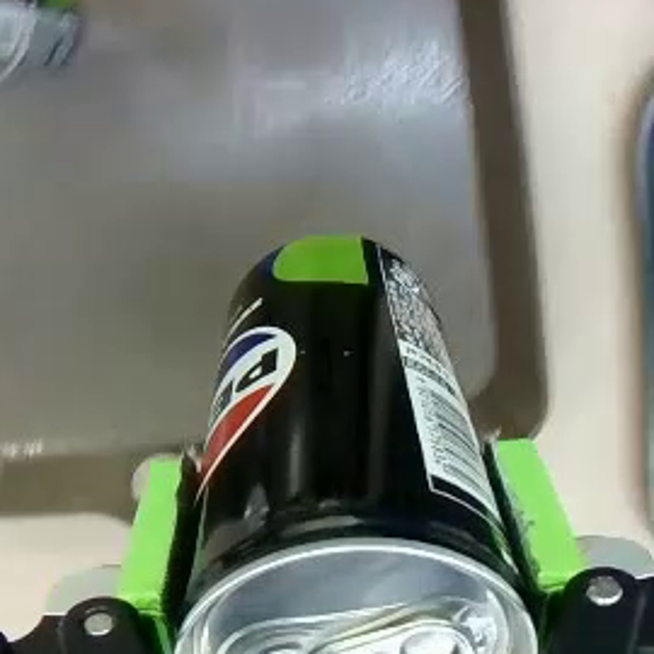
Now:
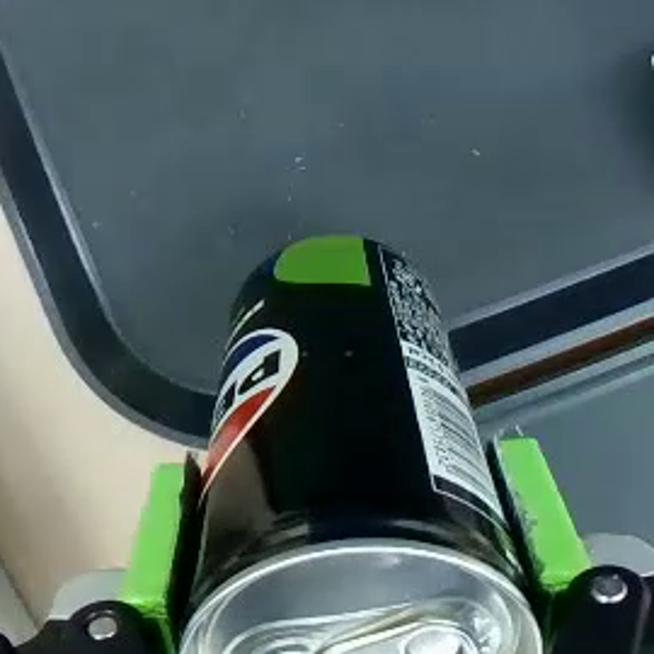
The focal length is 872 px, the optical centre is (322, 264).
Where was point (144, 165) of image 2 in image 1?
out of view
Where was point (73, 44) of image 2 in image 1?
out of view
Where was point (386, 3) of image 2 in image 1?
out of view
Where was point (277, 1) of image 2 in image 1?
out of view
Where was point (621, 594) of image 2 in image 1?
on the gripper
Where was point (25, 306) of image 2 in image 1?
out of view
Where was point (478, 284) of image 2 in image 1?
out of view
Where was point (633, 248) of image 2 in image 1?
out of view
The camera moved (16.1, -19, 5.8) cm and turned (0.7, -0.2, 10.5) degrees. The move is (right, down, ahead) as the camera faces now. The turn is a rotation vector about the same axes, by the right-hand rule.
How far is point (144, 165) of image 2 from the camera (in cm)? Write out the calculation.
In image 1: out of view, so can't triangulate
Estimated depth ≈ 26.2 cm
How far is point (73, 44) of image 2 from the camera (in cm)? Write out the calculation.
In image 1: out of view, so can't triangulate
Estimated depth ≈ 25.3 cm
